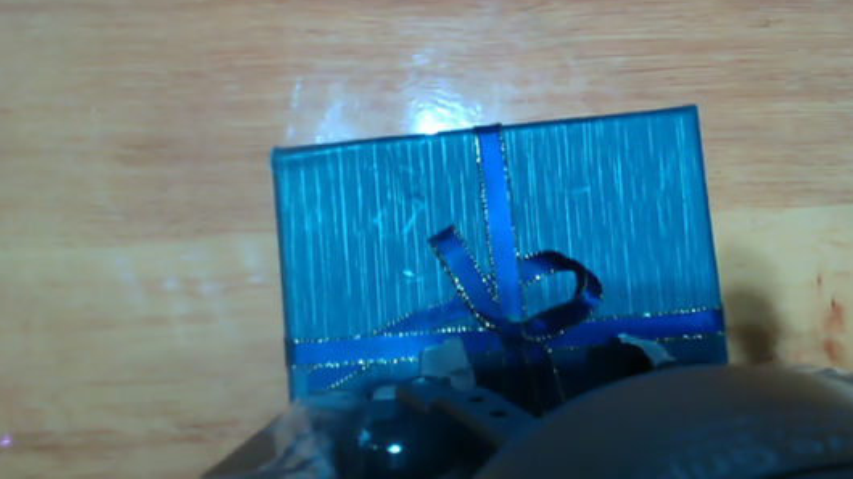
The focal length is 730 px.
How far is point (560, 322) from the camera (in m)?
0.246
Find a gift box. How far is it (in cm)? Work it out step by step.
Location: (512, 238)
Endpoints: (284, 286), (712, 244)
Size in pixels = √((712 - 284)² + (286 - 244)²) = 430 px
True size ≈ 14.7 cm
Distance = focal length · true size / size in pixels = 730 · 14.7 / 430 = 25.0 cm
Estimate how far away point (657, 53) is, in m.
0.329
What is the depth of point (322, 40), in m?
0.338
